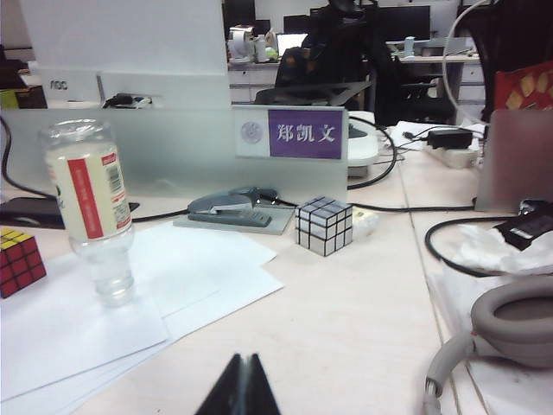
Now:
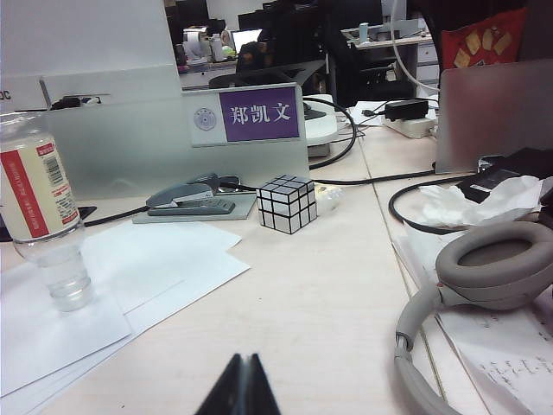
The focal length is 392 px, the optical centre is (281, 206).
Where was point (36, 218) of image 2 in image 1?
[94, 221]
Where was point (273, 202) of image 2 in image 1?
[311, 223]
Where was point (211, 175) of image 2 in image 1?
[252, 189]
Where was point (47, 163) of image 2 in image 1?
[110, 172]
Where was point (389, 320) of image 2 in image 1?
[419, 361]
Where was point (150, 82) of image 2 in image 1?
[202, 89]
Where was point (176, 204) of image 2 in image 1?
[216, 212]
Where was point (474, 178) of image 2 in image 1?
[515, 221]
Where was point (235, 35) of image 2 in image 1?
[279, 37]
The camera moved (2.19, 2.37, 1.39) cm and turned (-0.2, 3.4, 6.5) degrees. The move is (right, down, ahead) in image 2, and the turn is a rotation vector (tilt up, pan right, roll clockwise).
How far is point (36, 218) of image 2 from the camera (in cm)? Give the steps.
Same point in image 1: (94, 221)
Lens distortion: small
Corrected for the turn = (94, 221) rotated by (0.2, -3.4, -6.5) degrees = (68, 243)
Parallax in x = 68 - 36 = 32 px
Pixels from centre = 68 - 281 = -213 px
Depth = (focal length × move right - pixels from centre × move ahead) / parallax = (392 × 2.19 - (-213) × 1.39) / 32 = (858.48 - (-296.07)) / 32 = 1154.55 / 32 = 36.1 cm
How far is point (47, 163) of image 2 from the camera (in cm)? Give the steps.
Same point in image 1: (110, 172)
Lens distortion: small
Corrected for the turn = (110, 172) rotated by (0.2, -3.4, -6.5) degrees = (79, 191)
Parallax in x = 79 - 47 = 32 px
Pixels from centre = 79 - 281 = -202 px
Depth = (focal length × move right - pixels from centre × move ahead) / parallax = (392 × 2.19 - (-202) × 1.39) / 32 = (858.48 - (-280.78)) / 32 = 1139.26 / 32 = 35.6 cm
